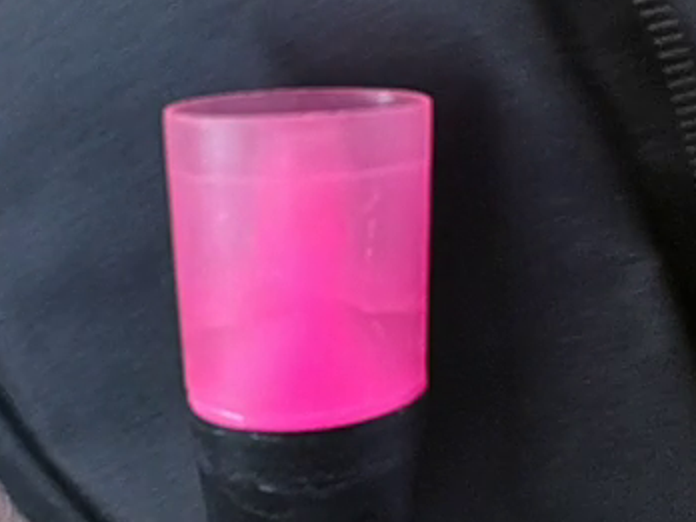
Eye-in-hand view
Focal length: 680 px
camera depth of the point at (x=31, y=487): 4.4 inches
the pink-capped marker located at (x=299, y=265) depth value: 2.7 inches
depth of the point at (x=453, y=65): 3.1 inches
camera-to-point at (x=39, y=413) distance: 4.1 inches
